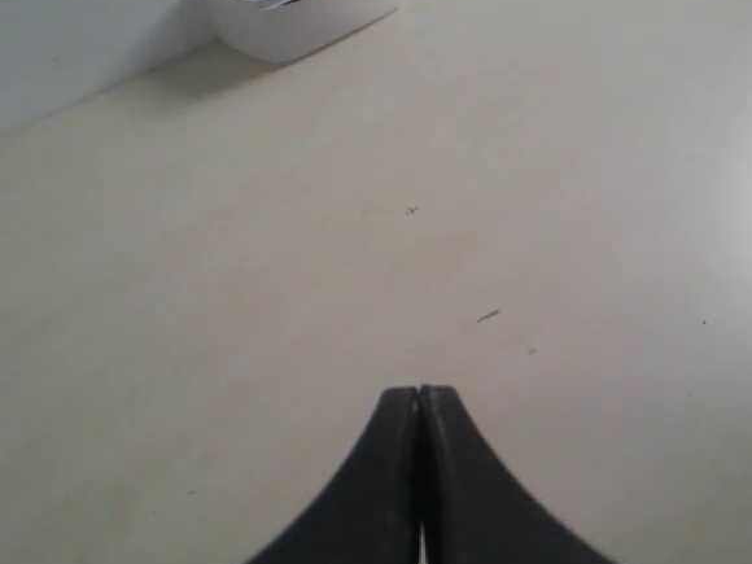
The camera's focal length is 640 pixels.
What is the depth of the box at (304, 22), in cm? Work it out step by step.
True size ~ 16.0 cm
Edges: (211, 22), (374, 22)
Size in pixels = 374 - 211 = 163 px
Distance from the camera = focal length * true size / size in pixels = 640 * 16.0 / 163 = 62.8 cm
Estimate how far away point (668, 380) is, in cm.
29.1
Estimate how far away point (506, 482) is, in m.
0.084
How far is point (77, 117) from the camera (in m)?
0.585
